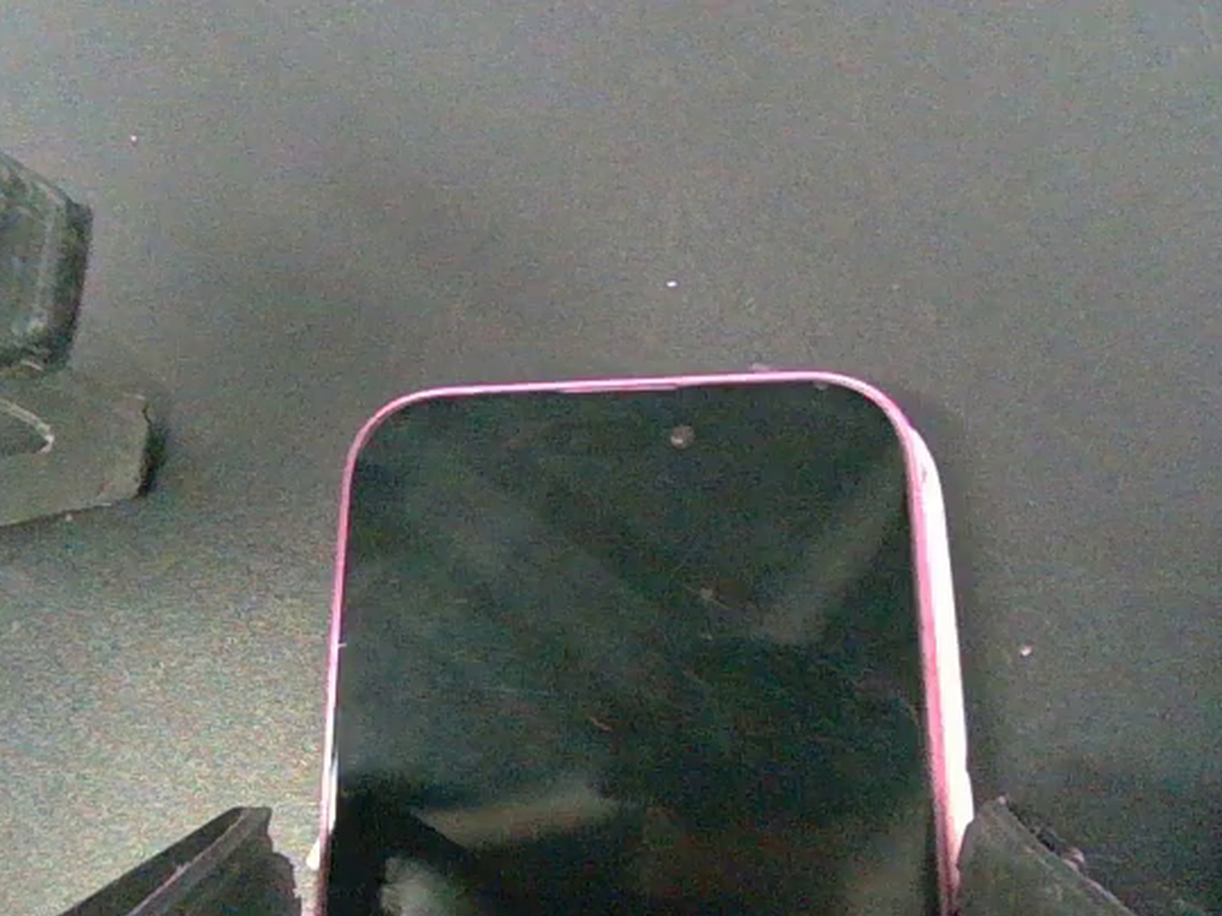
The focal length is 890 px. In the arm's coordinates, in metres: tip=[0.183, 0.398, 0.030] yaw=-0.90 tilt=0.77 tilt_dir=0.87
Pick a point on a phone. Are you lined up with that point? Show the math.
Phone: pixel (622, 681)
Where the gripper would land, going straight down: (634, 854)
Error right in the picture: about -0.001 m
Error up in the picture: about 0.020 m
Picture right, in the arm's axes = (cos(yaw), sin(yaw)) = (cos(-0.90), sin(-0.90)) = (0.622, -0.783)
Picture up, in the arm's axes = (-sin(yaw), cos(yaw)) = (0.783, 0.622)
Move = error right * picture right + error up * picture up = -0.001 * (0.622, -0.783) + 0.020 * (0.783, 0.622) = (0.015, 0.013) m
Target = tip + move = (0.183, 0.398) + (0.015, 0.013) = (0.198, 0.411) m
Distance to move = sqrt(0.015^2 + 0.013^2) = 0.01985 m
Lined up (within 0.02 m)? 0.01985 < 0.02, so yes
